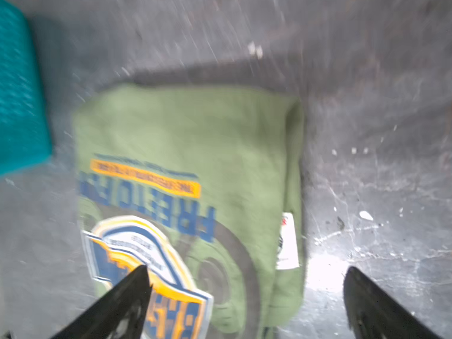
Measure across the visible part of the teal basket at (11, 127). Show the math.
Physical size ≈ 19.2 cm
Opposite edges: (13, 6), (13, 170)
Apparent size = 170 − 6 = 164 px
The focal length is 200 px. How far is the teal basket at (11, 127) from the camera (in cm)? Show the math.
Depth = focal length × physical size / apparent size = 200 × 19.2 / 164 = 23.4 cm
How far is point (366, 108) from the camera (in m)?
0.139
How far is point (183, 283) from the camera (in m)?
0.171
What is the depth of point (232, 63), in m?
0.171
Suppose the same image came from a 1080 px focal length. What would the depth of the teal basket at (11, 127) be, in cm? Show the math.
Depth = focal length × physical size / apparent size = 1080 × 19.2 / 164 = 126.4 cm
